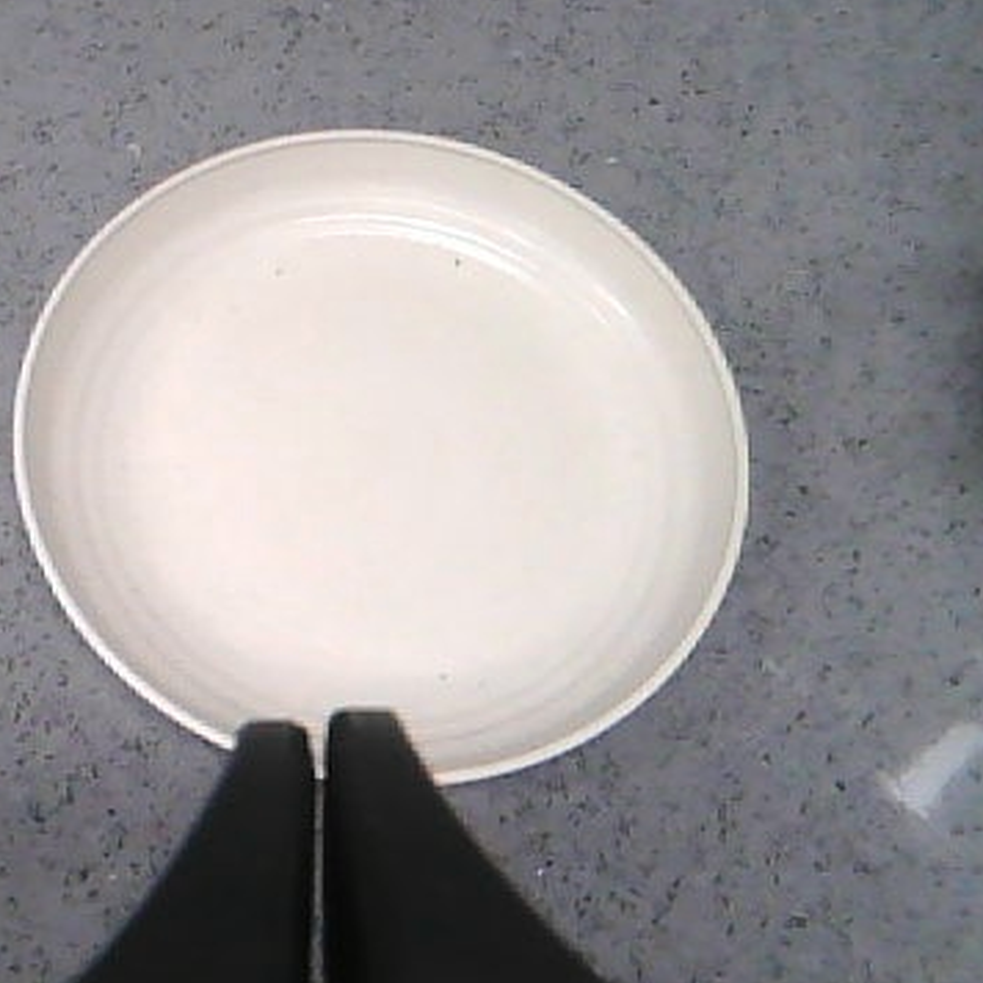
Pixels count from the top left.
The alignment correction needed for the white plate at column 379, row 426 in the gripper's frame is 2 cm right and 6 cm down.
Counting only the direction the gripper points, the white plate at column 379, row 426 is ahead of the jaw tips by 26 cm.
